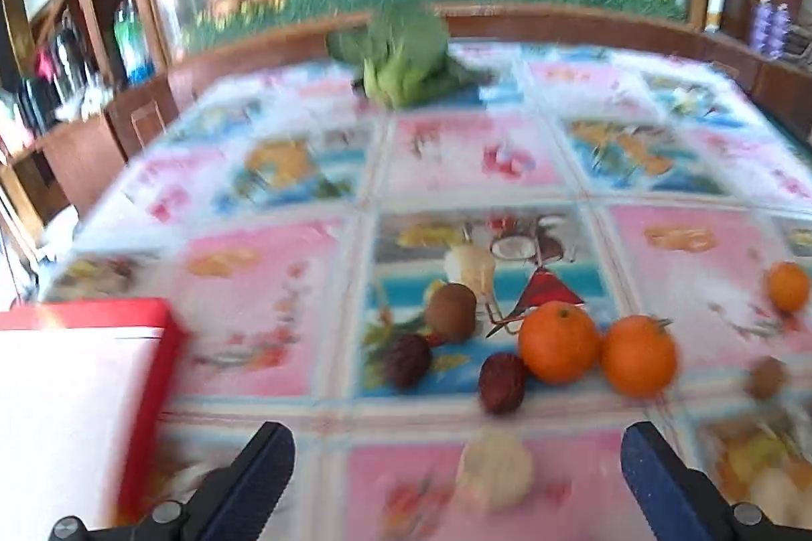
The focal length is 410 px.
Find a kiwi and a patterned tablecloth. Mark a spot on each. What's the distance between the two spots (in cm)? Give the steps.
Kiwi: pixel (452, 311), depth ≈ 17.3 cm
Patterned tablecloth: pixel (474, 161), depth ≈ 28.9 cm
Difference in the image plane ≈ 11.2 cm
Depth difference = 28.9 − 17.3 = 11.6 cm
Total distance = √(difference in the image plane² + depth difference²) = √(11.2² + 11.6²) = 16.1 cm
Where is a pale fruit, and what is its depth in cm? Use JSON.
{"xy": [494, 470], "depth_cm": 13.3}
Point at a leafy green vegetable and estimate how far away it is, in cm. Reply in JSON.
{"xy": [400, 53], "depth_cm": 32.6}
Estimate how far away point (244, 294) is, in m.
0.21
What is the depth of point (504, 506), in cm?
13.8
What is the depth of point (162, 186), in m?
0.30
